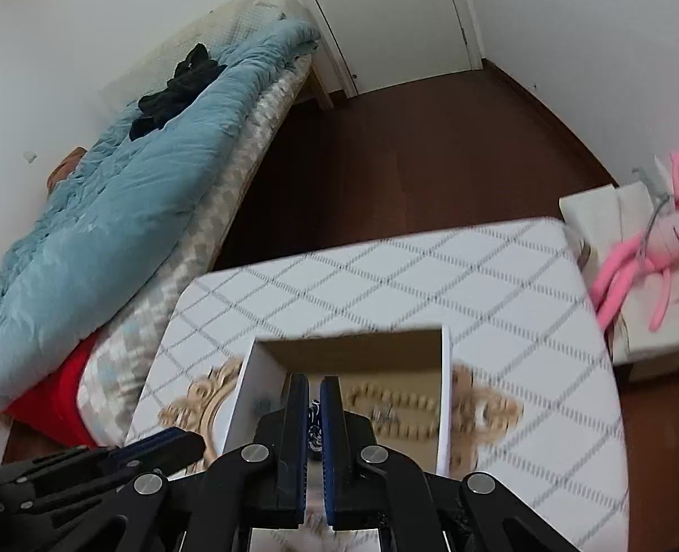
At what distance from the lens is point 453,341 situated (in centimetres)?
32.4

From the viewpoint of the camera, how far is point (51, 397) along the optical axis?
16.03 inches

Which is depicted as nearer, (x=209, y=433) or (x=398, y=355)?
(x=398, y=355)

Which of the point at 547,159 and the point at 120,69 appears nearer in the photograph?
the point at 547,159

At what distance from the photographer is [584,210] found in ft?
2.106

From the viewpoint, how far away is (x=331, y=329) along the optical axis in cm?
38.4

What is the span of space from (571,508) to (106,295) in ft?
2.164

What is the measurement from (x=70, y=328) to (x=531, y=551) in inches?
23.79

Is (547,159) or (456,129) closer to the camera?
(547,159)

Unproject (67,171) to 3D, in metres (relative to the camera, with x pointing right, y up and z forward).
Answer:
(-1.494, 0.622, 1.420)

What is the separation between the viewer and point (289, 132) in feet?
6.614

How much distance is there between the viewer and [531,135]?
1238mm

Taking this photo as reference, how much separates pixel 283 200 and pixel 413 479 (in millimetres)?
1495

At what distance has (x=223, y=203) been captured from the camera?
739mm

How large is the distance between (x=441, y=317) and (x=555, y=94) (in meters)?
1.316

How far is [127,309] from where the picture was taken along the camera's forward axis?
51.6 centimetres

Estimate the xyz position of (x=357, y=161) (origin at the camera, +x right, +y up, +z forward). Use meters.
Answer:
(0.085, 0.515, 1.498)

